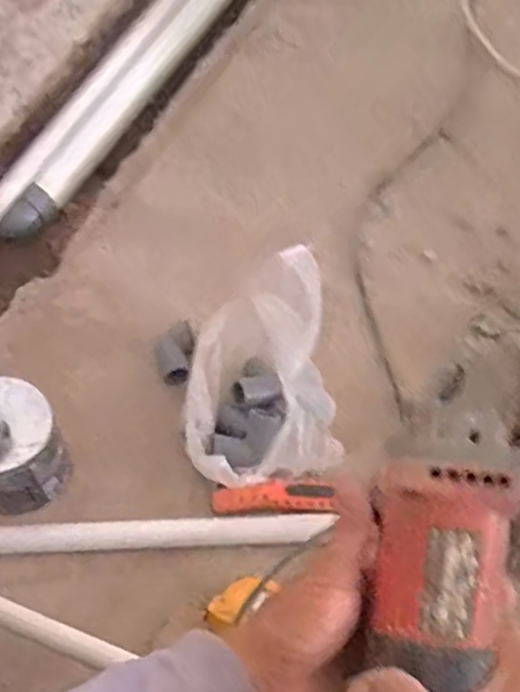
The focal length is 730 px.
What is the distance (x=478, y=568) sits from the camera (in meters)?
0.320

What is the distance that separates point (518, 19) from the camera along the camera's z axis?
1212 millimetres

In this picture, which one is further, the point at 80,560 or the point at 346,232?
the point at 346,232

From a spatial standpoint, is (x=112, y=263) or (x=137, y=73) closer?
(x=112, y=263)

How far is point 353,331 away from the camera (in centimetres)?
85.1

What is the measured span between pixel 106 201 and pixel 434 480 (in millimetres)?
709

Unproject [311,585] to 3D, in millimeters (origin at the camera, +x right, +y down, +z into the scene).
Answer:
(25, 116, 335)

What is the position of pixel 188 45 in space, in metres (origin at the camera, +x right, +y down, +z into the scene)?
(-0.100, -0.411, 1.172)

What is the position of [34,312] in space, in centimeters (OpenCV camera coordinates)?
(-24.2, -2.8, 82.3)

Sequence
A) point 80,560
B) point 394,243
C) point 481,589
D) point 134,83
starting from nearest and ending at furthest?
point 481,589
point 80,560
point 394,243
point 134,83

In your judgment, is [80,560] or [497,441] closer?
[497,441]

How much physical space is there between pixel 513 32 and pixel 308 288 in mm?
722

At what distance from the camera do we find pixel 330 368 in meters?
0.805

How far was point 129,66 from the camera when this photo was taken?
3.592ft

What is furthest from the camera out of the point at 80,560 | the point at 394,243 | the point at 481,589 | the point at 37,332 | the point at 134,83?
the point at 134,83

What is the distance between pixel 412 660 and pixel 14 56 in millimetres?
943

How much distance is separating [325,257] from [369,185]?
0.135m

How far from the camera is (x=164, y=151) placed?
97.3cm

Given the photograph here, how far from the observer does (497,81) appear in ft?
3.530

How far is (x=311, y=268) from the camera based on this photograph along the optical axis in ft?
2.295

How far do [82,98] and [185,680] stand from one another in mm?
868

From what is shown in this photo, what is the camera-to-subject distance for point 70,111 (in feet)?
3.323

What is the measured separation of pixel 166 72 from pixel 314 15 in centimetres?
22.3
